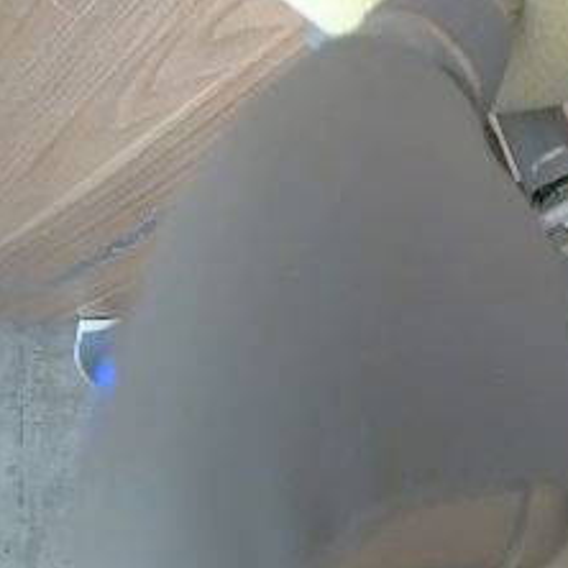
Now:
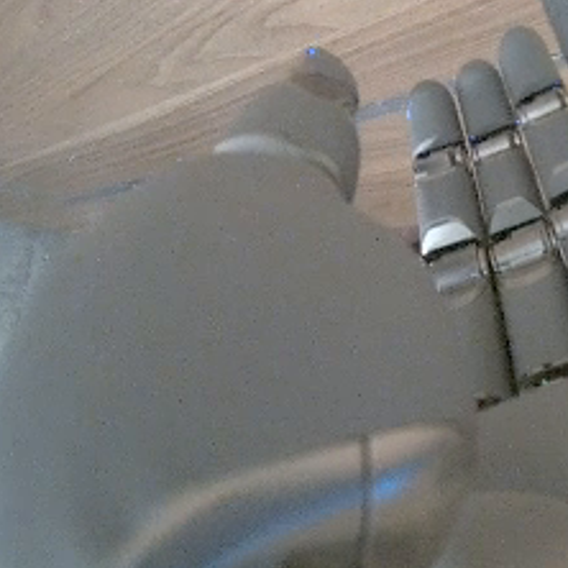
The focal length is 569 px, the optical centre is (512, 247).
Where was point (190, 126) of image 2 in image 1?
[158, 168]
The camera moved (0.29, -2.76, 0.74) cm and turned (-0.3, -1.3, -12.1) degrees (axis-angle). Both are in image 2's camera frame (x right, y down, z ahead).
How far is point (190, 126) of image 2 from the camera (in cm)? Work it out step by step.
Match in image 1: (158, 168)
Lens distortion: small, but non-square pixels can throw off triangulation
Estimated depth ≈ 44.3 cm
